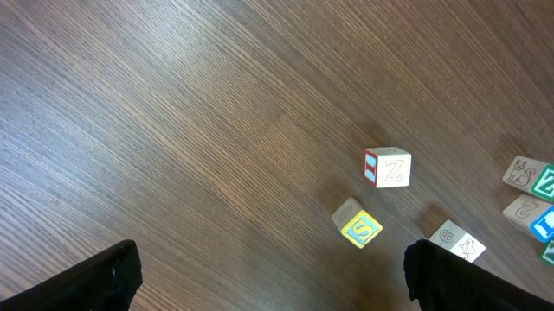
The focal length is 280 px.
Q1. the depth at the surface at (290, 177)?
A1. 27.0 centimeters

Q2. What's the length of the vector from the surface at (418, 165) to the surface at (408, 208)?
A2. 4.6 centimeters

Q3. Between the surface at (253, 223) and the surface at (146, 149), what's the distance?
A3. 12.2 centimeters

Q4. How far apart, point to point, are the surface at (391, 176) and the surface at (290, 177)?
A4. 9.1 centimeters

Q5. Which object lies further away from the lens, the surface at (355, 53) or the surface at (408, 208)?
A5. the surface at (408, 208)

Q6. Guess how far the surface at (253, 223) is from the lens.
A6. 27.8 centimeters

Q7. Can you tell how far the surface at (391, 176) is from the camera?
A7. 24.5 centimeters

Q8. depth from camera for the surface at (146, 149)
A8. 25.2 centimeters

